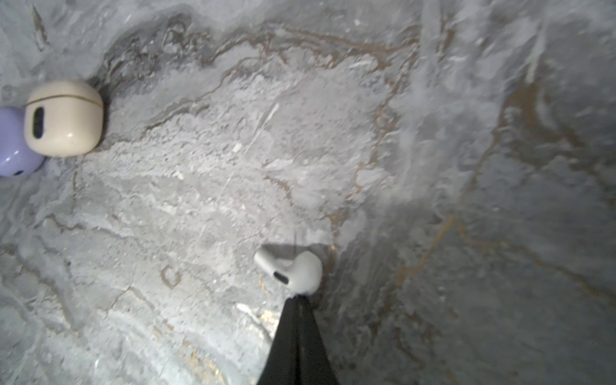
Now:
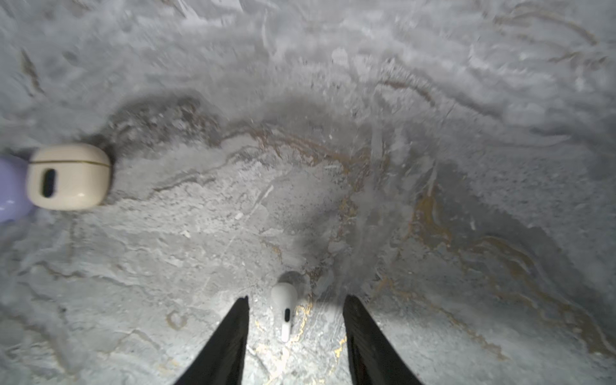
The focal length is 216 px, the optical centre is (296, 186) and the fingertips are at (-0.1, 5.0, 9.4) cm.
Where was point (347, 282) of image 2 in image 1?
[387, 227]
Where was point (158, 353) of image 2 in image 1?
[152, 313]
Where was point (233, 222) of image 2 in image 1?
[230, 156]
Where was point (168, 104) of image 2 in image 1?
[158, 28]
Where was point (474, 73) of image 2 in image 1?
out of view
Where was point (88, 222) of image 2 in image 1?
[87, 171]
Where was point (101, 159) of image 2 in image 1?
[90, 96]
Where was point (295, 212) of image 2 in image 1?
[309, 134]
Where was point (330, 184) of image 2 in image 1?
[357, 89]
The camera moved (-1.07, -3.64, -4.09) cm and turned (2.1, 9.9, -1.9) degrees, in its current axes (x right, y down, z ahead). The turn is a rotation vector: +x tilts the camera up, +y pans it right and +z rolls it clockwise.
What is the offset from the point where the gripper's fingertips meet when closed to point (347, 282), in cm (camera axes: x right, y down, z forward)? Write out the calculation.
In image 1: (387, 227)
Lens distortion: small, but non-square pixels can throw off triangulation
Depth ≈ 13.6 cm
Right of the camera ≈ 3.2 cm
Down from the camera ≈ 5.6 cm
From the fingertips = (right, down, depth) - fingertips = (3.2, 5.6, 13.6) - (-0.1, 5.0, 9.4) = (3.3, 0.6, 4.2) cm
Between the fingers? no
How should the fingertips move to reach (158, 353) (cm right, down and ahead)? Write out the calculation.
In image 1: (152, 313)
Lens distortion: small
Corrected for the turn = (152, 313) rotated by (-2.1, -9.9, 1.9) degrees = (80, 338)
Disparity in x = 80 - 158 = -78 px
Pixels from centre = 80 - 296 = -216 px
Depth = (focal length * move right - pixels from centre * move ahead) / disparity = (216 * (-1.07) - (-216) * (-4.09)) / (-78) = (-231.12 - 883.44) / (-78) = -1114.56 / (-78) = 14.3 cm
Right of the camera ≈ -9.2 cm
Down from the camera ≈ 10.4 cm
From the fingertips = (right, down, depth) - fingertips = (-9.2, 10.4, 14.3) - (-0.1, 5.0, 9.4) = (-9.1, 5.4, 4.9) cm
Between the fingers? no
